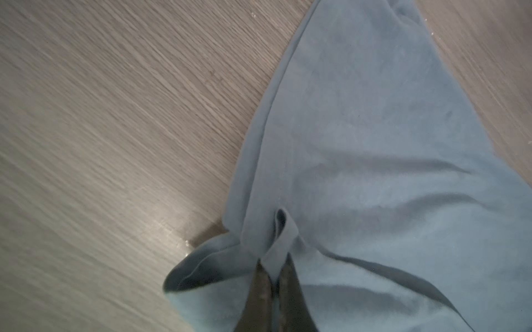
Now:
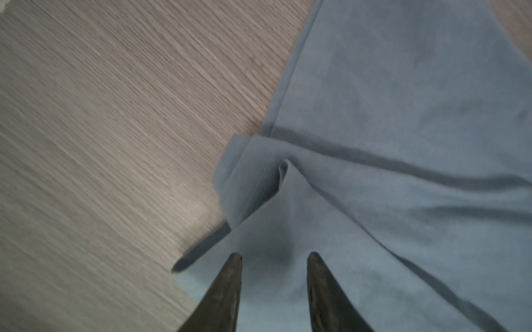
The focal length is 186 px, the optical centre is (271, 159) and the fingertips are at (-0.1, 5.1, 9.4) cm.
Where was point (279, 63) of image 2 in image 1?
[237, 78]
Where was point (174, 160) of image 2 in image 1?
[133, 164]
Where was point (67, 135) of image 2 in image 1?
[7, 140]
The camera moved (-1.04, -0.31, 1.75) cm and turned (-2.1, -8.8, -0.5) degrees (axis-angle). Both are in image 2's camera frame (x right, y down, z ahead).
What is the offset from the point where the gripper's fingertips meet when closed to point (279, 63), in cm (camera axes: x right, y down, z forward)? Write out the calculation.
Same point in image 1: (237, 78)
Lens distortion: small
Without the rotation = (237, 78) rotated by (2.1, 8.8, 0.5) degrees = (266, 71)
Shift in x = 266 − 279 = -13 px
Pixels from centre = 266 − 271 = -5 px
Depth = (focal length × move right − pixels from centre × move ahead) / shift = (186 × (-1.04) − (-5) × 1.75) / (-13) = (-193.44 − (-8.75)) / (-13) = -184.69 / (-13) = 14.2 cm
Right of the camera ≈ 0.6 cm
Down from the camera ≈ -6.8 cm
From the fingertips = (right, down, depth) − fingertips = (0.6, -6.8, 14.2) − (-0.1, 5.1, 9.4) = (0.7, -11.9, 4.8) cm
Would the fingertips close on that exact spot? no
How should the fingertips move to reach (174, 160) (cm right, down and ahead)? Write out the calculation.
Same point in image 1: (133, 164)
Lens distortion: small
Without the rotation = (133, 164) rotated by (2.1, 8.8, 0.5) degrees = (173, 156)
Shift in y = 156 − 160 = -4 px, too small to triangulate
Estimated depth ≈ 13.5 cm
Right of the camera = (x − centre x) × depth / focal length = (174 − 271) × 13.5 / 186 = -7.0 cm
Down from the camera = (y − centre y) × depth / focal length = (160 − 159) × 13.5 / 186 = 0.1 cm
From the fingertips = (right, down, depth) − fingertips = (-7.0, 0.1, 13.5) − (-0.1, 5.1, 9.4) = (-6.9, -5.0, 4.1) cm
Would the fingertips close on that exact spot? no
